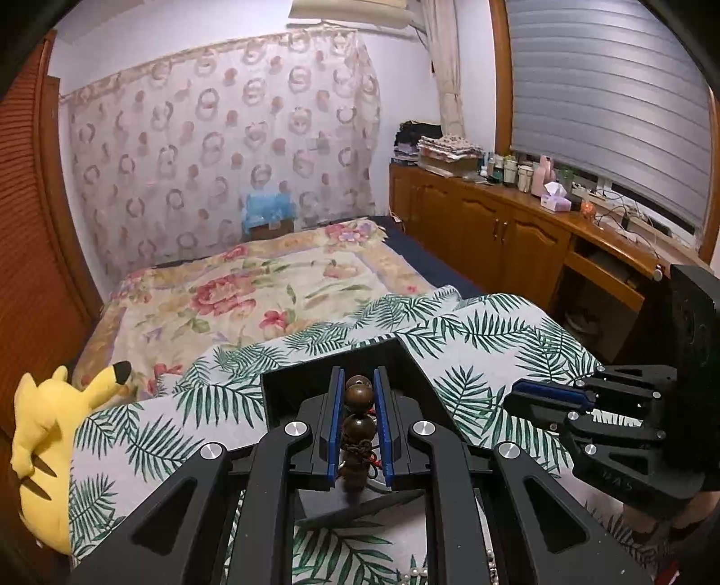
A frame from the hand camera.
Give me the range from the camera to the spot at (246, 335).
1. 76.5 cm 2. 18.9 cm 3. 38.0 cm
1
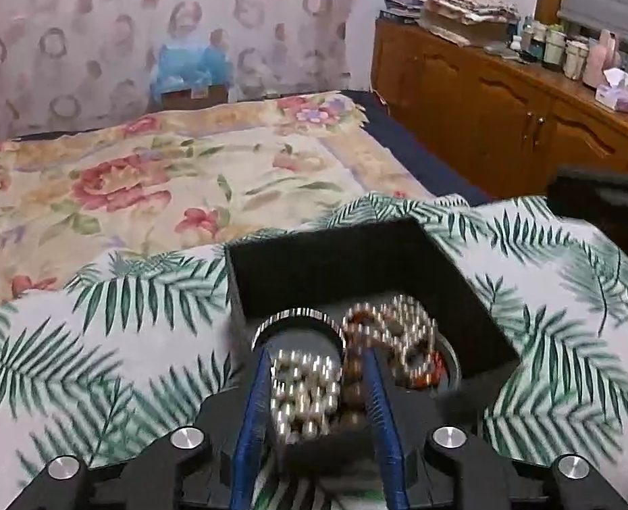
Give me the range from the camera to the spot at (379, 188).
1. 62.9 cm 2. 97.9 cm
2
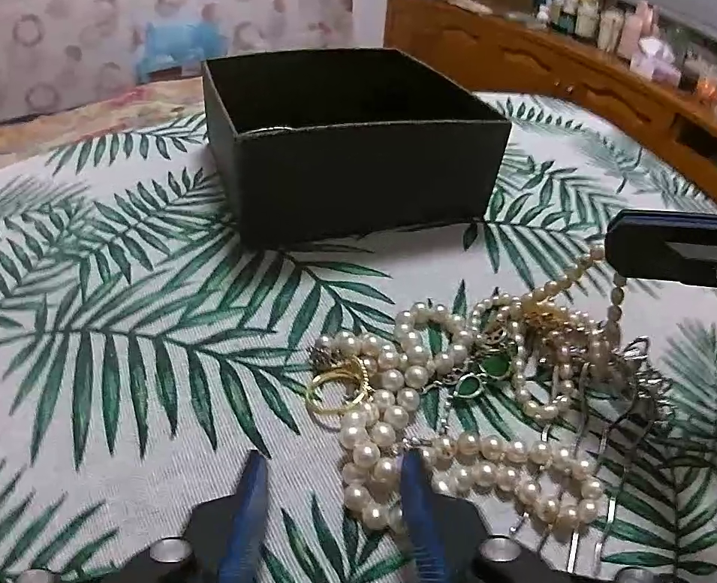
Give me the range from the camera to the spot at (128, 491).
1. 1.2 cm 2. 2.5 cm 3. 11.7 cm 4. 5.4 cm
3
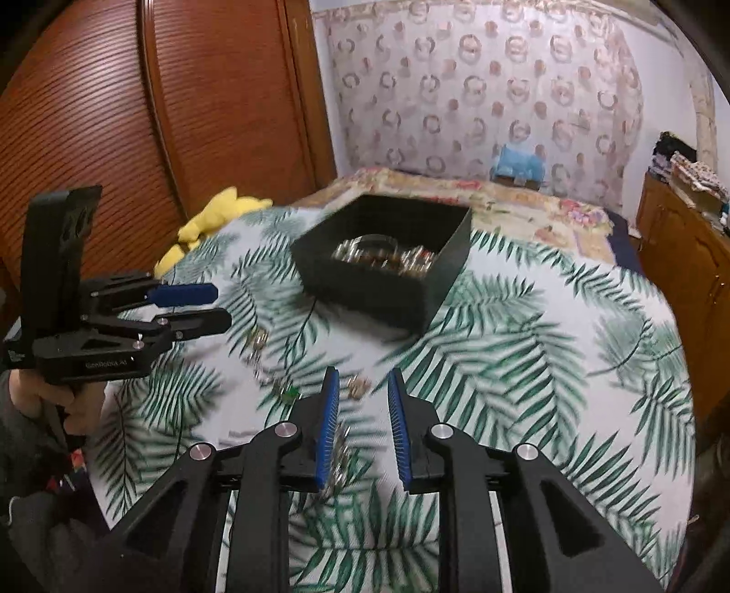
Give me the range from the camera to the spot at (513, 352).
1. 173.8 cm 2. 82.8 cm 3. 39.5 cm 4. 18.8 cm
4
